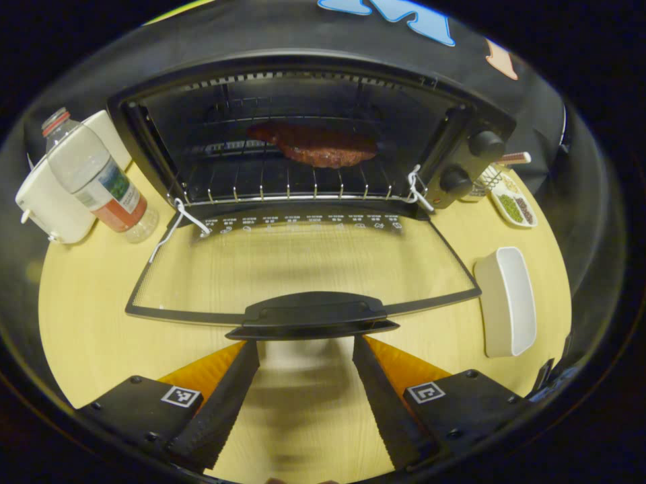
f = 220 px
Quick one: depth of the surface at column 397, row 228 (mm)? 237 millimetres
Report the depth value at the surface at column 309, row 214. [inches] 8.8 inches
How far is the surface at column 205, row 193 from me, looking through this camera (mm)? 187 millimetres
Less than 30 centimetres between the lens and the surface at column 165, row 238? Yes
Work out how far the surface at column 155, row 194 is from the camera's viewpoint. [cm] 23.3 centimetres
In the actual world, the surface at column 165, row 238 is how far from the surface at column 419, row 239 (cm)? 29.2 centimetres
